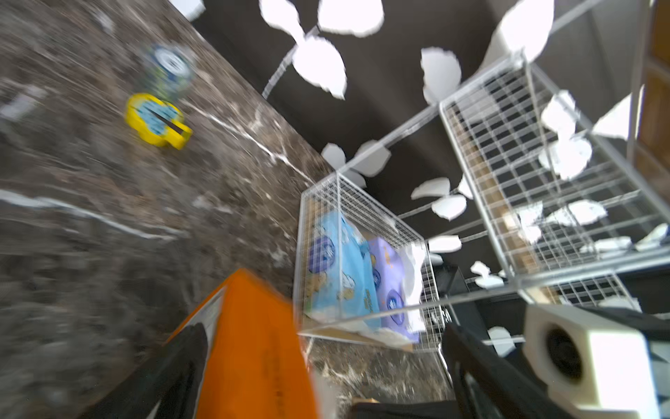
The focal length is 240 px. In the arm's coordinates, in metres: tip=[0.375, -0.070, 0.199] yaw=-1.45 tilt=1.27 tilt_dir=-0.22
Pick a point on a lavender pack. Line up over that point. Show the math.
Lavender pack: pixel (387, 282)
Going straight down, the gripper lands at: (167, 367)
Offset right in the picture ≈ 0.238 m
Offset up in the picture ≈ 0.108 m
Picture right, in the arm's axes = (cos(yaw), sin(yaw)) = (cos(-1.45), sin(-1.45)) = (0.121, -0.993)
Picture up, in the arm's axes = (-sin(yaw), cos(yaw)) = (0.993, 0.121)
Move = offset right × picture right + offset up × picture up = 0.238 × (0.121, -0.993) + 0.108 × (0.993, 0.121) = (0.136, -0.223) m
Target = tip + move = (0.375, -0.070) + (0.136, -0.223) = (0.511, -0.293) m
Length of the move = √(0.136² + (-0.223)²) = 0.261 m
Lined up before moving (within 0.02 m)? 0.261 ≥ 0.02, so no
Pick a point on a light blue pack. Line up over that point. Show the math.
Light blue pack: pixel (337, 261)
Going straight down, the gripper lands at: (167, 367)
Offset right in the picture ≈ 0.132 m
Offset up in the picture ≈ 0.108 m
Picture right, in the arm's axes = (cos(yaw), sin(yaw)) = (cos(-1.45), sin(-1.45)) = (0.121, -0.993)
Picture up, in the arm's axes = (-sin(yaw), cos(yaw)) = (0.993, 0.121)
Move = offset right × picture right + offset up × picture up = 0.132 × (0.121, -0.993) + 0.108 × (0.993, 0.121) = (0.123, -0.118) m
Target = tip + move = (0.375, -0.070) + (0.123, -0.118) = (0.498, -0.188) m
Length of the move = √(0.123² + (-0.118)²) = 0.170 m
Lined up before moving (within 0.02 m)? 0.170 ≥ 0.02, so no
